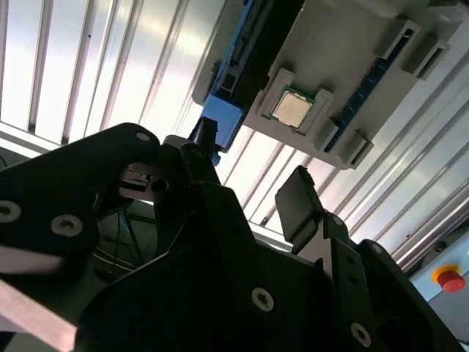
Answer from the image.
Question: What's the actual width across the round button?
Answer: Approx. 2.7 cm.

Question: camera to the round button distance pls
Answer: Approx. 37.9 cm.

